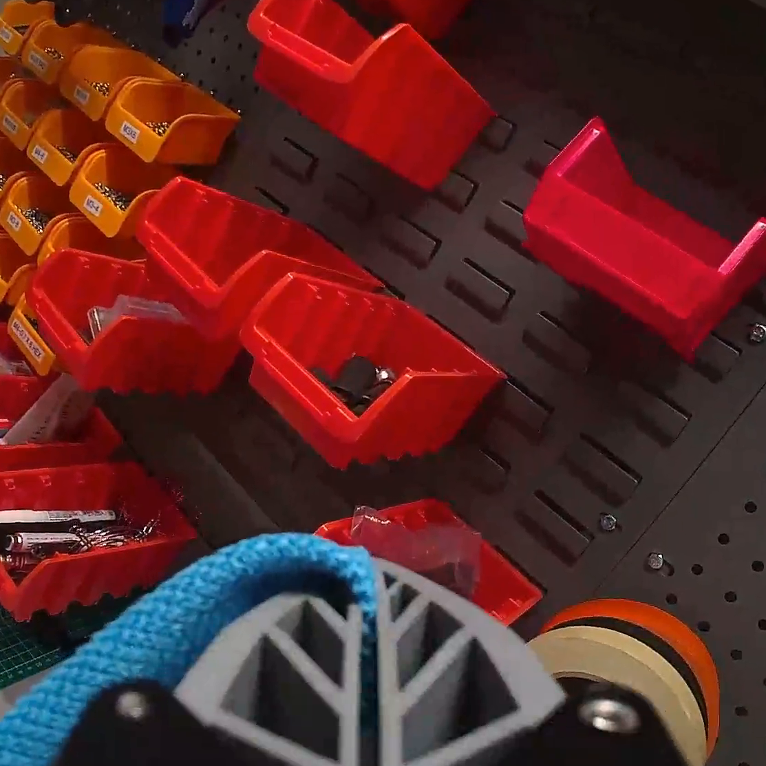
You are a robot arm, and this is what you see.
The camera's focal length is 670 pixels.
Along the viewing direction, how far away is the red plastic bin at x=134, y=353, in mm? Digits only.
498

